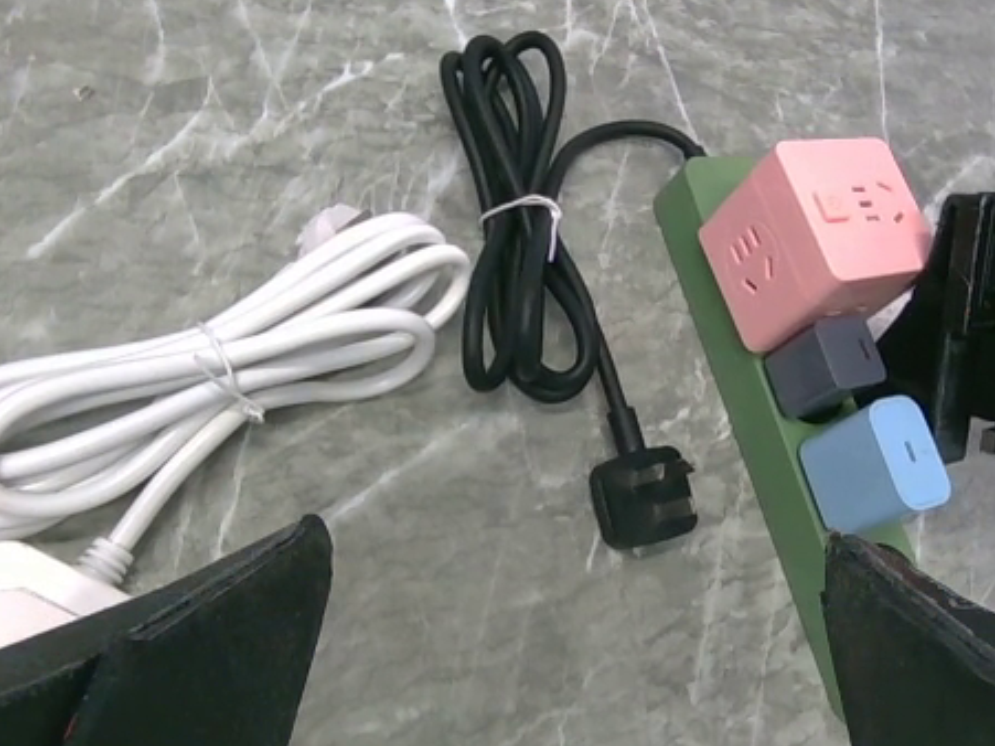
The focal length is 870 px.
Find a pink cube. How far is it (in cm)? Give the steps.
Position in the image: (819, 235)
Edge pixels: (715, 276), (909, 193)
Apparent size = sqrt((909 - 715)**2 + (276 - 193)**2) = 211 px
Actual size ~ 8.1 cm
Distance from the camera = focal length * actual size / apparent size = 870 * 8.1 / 211 = 33.4 cm
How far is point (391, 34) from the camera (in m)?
0.366
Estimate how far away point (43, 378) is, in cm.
23.8
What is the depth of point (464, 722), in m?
0.287
